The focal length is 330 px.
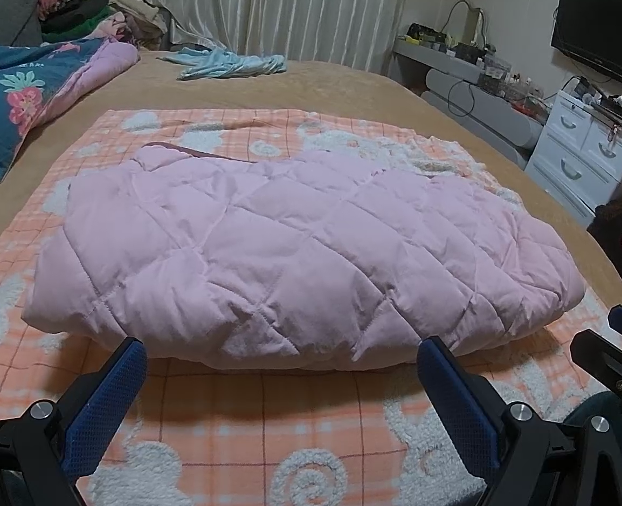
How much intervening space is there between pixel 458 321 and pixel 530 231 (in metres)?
0.207

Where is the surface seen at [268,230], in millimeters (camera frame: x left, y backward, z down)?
(32, -251, -17)

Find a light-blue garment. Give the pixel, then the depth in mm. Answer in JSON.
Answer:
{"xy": [226, 63], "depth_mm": 1116}

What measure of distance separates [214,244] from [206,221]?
0.031m

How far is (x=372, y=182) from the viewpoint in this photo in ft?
1.193

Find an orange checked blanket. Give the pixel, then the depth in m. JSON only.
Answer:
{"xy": [226, 451], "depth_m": 0.216}

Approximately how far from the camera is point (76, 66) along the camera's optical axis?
70.2 centimetres

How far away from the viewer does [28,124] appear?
1.577ft

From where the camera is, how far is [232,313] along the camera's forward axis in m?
0.201

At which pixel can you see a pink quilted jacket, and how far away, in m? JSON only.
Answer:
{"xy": [296, 257], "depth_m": 0.234}

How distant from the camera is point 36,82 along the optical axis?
1.653 ft

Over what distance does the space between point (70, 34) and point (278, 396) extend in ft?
7.083

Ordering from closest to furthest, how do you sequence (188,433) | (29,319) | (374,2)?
(29,319) → (188,433) → (374,2)

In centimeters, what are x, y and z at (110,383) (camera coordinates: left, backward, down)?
(5.7, -7.8, 3.8)

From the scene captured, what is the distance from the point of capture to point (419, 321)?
0.807 ft

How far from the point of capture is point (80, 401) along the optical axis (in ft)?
0.213

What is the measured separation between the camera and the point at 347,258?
244mm

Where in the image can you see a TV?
(609, 36)

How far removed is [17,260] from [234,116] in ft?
1.912

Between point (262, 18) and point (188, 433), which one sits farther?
point (262, 18)

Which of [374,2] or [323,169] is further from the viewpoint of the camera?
[374,2]
